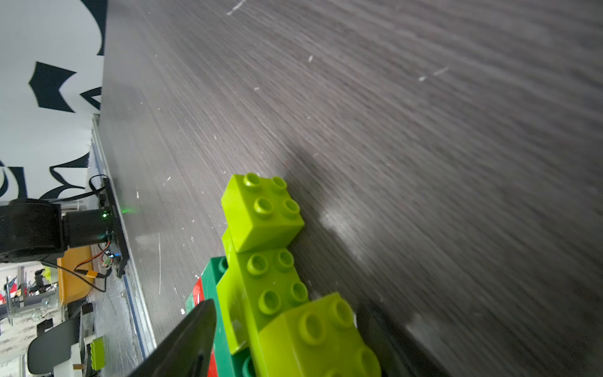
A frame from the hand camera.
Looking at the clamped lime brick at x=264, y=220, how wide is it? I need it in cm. The span of the clamped lime brick at x=264, y=220 from edge to edge is 3.5cm.
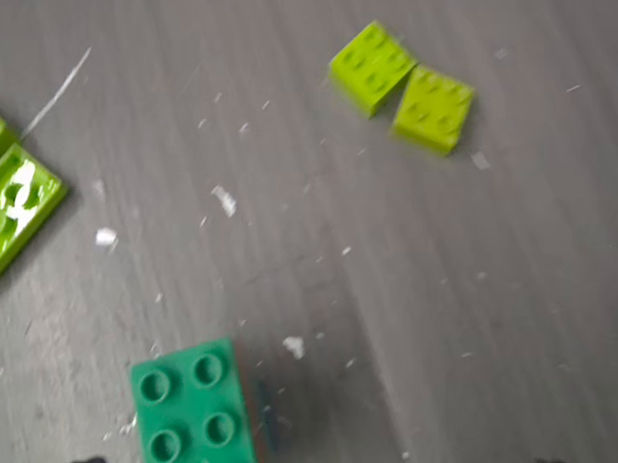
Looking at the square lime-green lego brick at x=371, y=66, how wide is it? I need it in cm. The span of the square lime-green lego brick at x=371, y=66 from edge to edge is 3.6cm.
